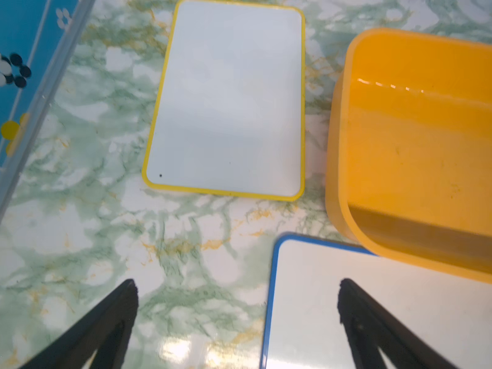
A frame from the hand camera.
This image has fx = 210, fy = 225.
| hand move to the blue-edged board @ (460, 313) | Right: 262 mm, down: 156 mm, forward: 82 mm |
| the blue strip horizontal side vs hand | Right |
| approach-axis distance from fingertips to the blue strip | 131 mm |
